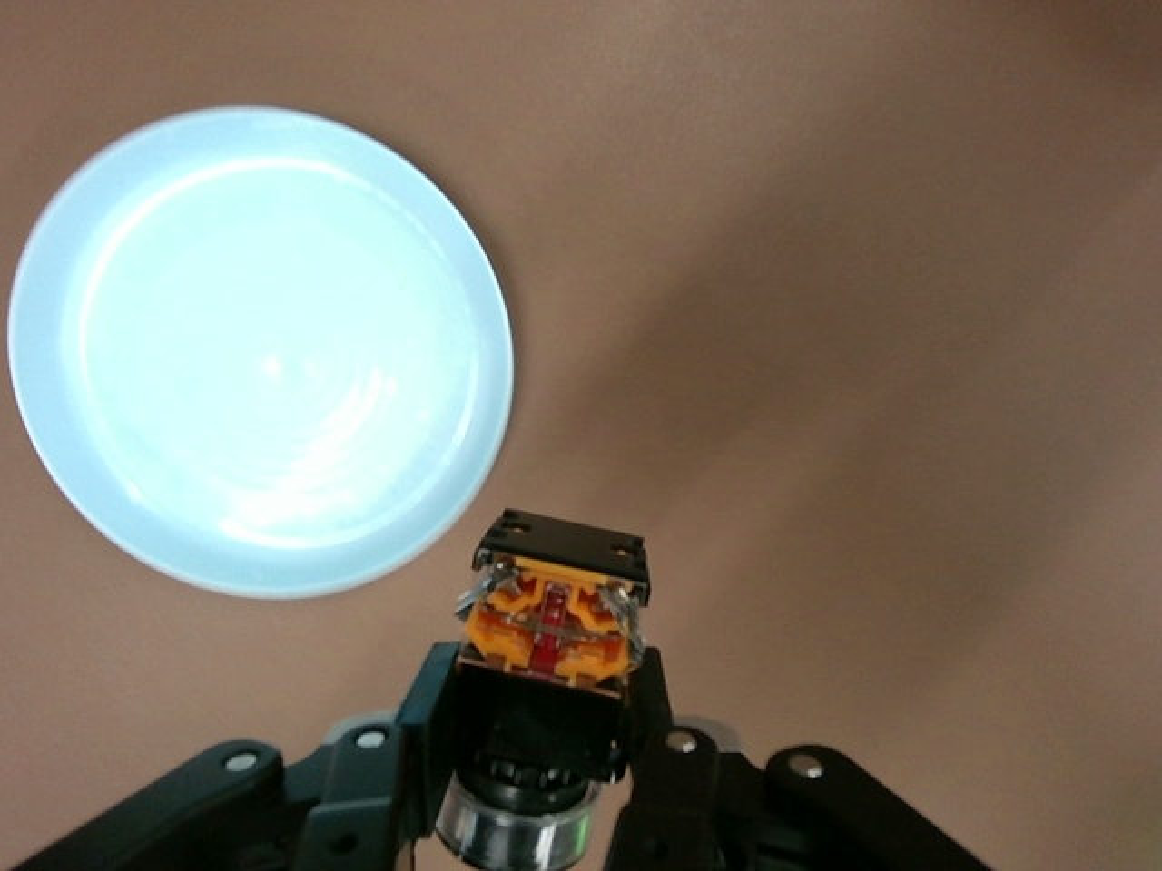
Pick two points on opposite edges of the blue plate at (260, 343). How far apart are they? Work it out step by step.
Actual size ≈ 18.7 cm
Edges: (261, 107), (261, 596)
Size in pixels = 596 - 107 = 489 px
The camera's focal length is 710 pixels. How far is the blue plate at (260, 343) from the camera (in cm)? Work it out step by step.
Depth = focal length * actual size / size in pixels = 710 * 18.7 / 489 = 27.2 cm
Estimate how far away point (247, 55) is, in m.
0.270
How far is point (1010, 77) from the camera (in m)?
0.308
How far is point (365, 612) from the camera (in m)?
0.306
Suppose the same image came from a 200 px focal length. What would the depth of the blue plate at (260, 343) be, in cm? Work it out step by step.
Depth = focal length * actual size / size in pixels = 200 * 18.7 / 489 = 7.6 cm
